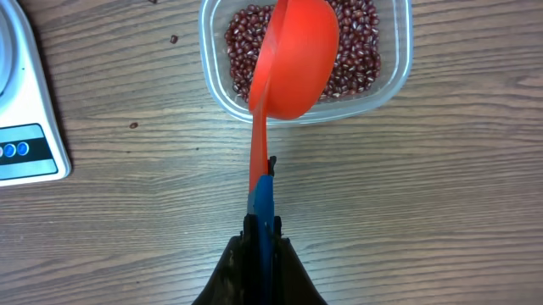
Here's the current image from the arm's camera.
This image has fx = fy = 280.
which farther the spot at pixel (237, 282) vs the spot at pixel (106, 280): spot at pixel (106, 280)
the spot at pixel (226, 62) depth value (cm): 25.0
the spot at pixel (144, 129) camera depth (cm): 29.5
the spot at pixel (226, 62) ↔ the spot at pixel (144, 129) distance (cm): 12.0
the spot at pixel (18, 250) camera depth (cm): 32.3
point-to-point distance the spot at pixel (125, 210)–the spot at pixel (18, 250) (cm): 14.3
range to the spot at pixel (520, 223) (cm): 30.0
